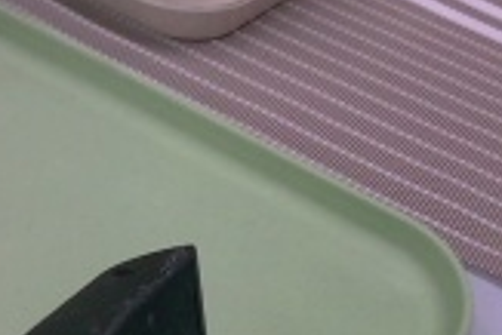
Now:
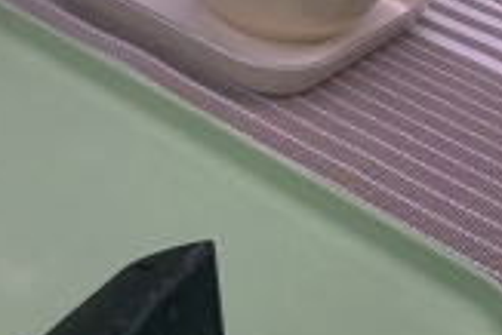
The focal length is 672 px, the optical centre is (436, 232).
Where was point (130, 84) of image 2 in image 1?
[26, 31]
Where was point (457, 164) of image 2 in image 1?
[387, 107]
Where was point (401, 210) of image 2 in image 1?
[328, 157]
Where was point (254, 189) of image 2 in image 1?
[167, 139]
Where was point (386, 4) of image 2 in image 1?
out of view
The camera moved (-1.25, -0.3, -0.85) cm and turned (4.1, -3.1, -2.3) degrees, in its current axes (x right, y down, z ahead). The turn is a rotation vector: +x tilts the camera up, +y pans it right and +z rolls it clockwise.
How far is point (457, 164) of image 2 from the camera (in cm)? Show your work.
Match in image 1: (387, 107)
Lens distortion: small
Without the rotation = (387, 107) rotated by (-4.1, 3.1, 2.3) degrees = (428, 155)
Shift in x = 428 − 457 = -29 px
Pixels from centre = 428 − 436 = -8 px
Depth = (focal length × move right − pixels from centre × move ahead) ÷ shift = (672 × (-1.25) − (-8) × (-0.85)) ÷ (-29) = (-840 − 6.8) ÷ (-29) = -846.8 ÷ (-29) = 29.2 cm
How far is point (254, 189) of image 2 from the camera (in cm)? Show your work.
Match in image 1: (167, 139)
Lens distortion: small
Without the rotation = (167, 139) rotated by (-4.1, 3.1, 2.3) degrees = (213, 179)
Shift in x = 213 − 254 = -41 px
Pixels from centre = 213 − 436 = -223 px
Depth = (focal length × move right − pixels from centre × move ahead) ÷ shift = (672 × (-1.25) − (-223) × (-0.85)) ÷ (-41) = (-840 − 189.55) ÷ (-41) = -1029.55 ÷ (-41) = 25.1 cm
